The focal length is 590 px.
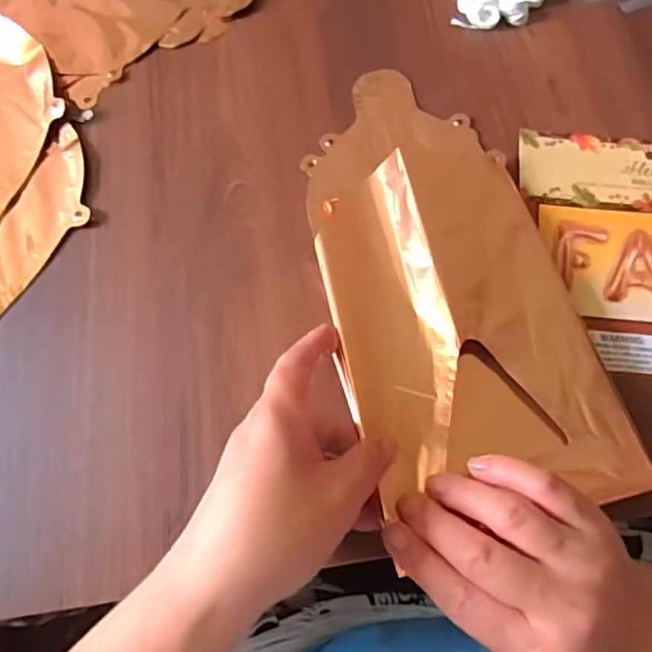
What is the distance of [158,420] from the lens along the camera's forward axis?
340 mm

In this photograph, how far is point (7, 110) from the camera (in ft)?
1.348

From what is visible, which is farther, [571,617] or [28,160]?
[28,160]

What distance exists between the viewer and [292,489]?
24.4 centimetres

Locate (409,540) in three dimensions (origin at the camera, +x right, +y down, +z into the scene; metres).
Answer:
(0.040, 0.100, 0.276)

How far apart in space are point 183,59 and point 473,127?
214mm

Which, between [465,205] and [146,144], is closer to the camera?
[465,205]

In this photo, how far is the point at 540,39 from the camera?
1.349 feet

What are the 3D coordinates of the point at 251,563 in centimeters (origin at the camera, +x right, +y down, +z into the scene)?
(-2.8, 9.1, 23.0)

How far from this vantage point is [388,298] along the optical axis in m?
0.339

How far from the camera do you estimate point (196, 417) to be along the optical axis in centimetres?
34.0

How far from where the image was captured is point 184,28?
43.1 centimetres

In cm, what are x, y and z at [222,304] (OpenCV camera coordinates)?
(-6.2, -1.3, 35.8)

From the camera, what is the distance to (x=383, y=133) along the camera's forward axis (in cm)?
39.1

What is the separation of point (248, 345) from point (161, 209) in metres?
0.113

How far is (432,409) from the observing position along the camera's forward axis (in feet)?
1.032

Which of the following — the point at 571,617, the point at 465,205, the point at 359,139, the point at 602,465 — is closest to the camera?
the point at 571,617

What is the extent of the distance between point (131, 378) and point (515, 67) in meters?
0.330

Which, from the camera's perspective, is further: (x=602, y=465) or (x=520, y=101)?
(x=520, y=101)

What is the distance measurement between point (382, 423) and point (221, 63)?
285 mm

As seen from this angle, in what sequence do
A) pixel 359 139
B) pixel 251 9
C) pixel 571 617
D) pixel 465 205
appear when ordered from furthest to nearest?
pixel 251 9 > pixel 359 139 > pixel 465 205 > pixel 571 617

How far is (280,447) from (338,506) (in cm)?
3.5

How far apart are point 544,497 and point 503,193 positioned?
0.187 m
